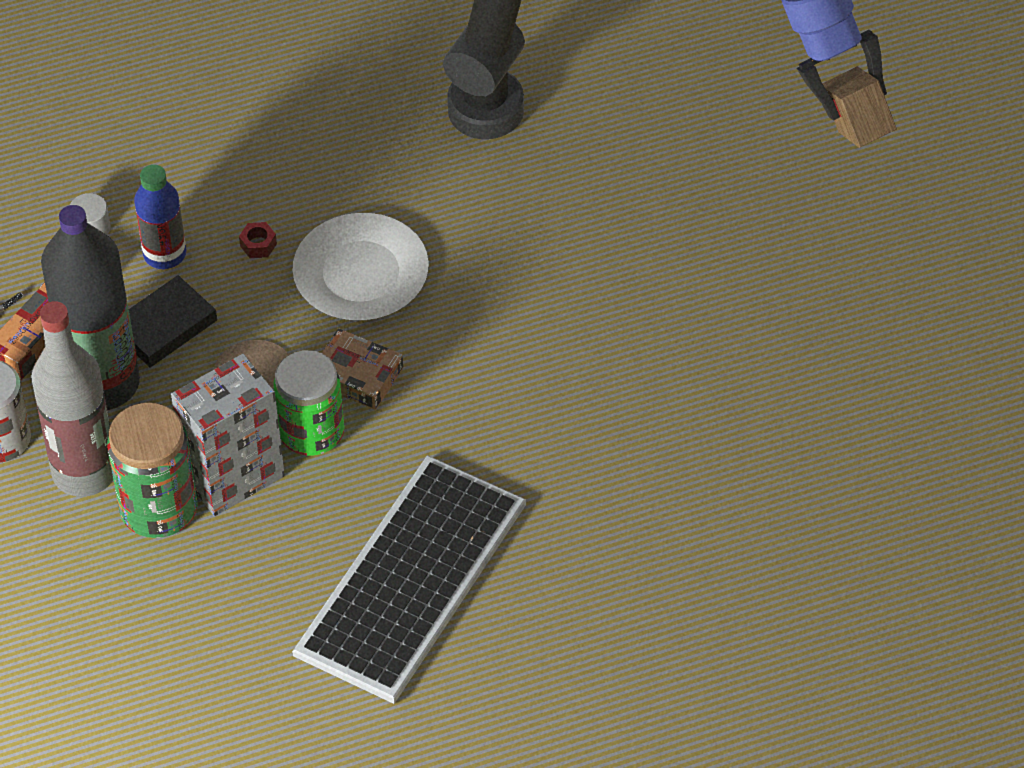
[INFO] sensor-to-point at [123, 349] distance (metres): 4.3
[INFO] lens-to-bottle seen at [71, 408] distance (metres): 4.1
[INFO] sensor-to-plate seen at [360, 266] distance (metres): 4.5
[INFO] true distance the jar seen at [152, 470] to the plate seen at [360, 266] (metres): 0.5
